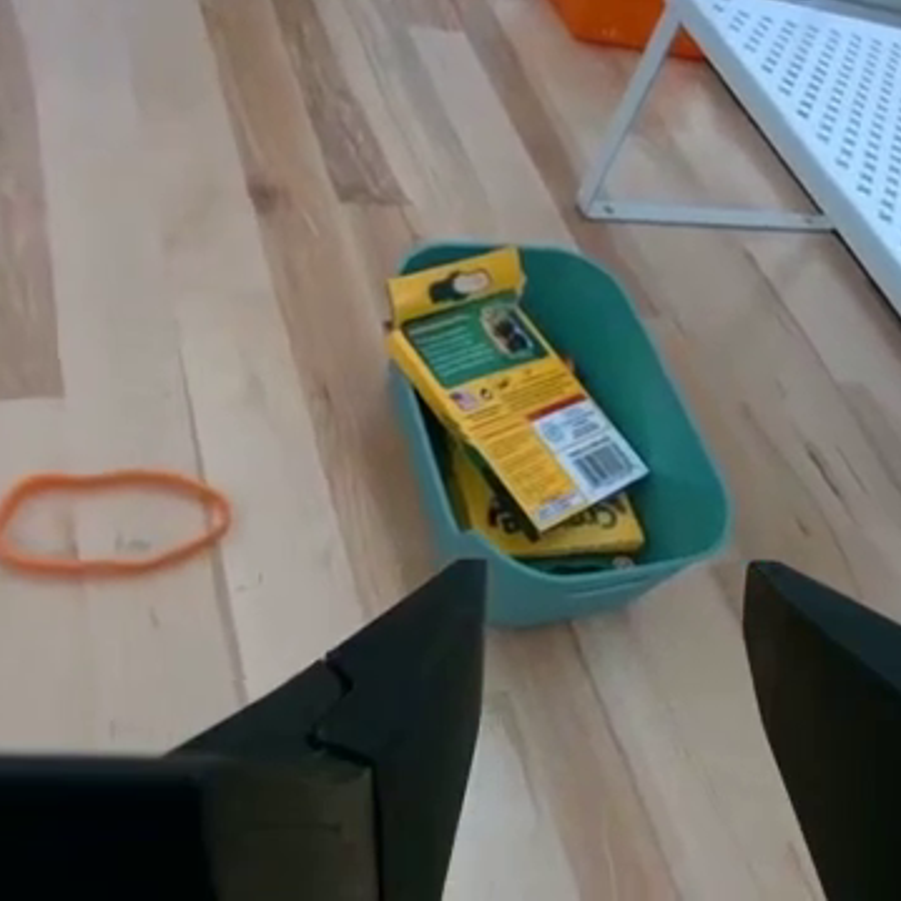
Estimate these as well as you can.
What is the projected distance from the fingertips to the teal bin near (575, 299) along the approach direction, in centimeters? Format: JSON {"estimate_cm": 27.2}
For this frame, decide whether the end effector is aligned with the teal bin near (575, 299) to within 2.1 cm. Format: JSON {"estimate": true}
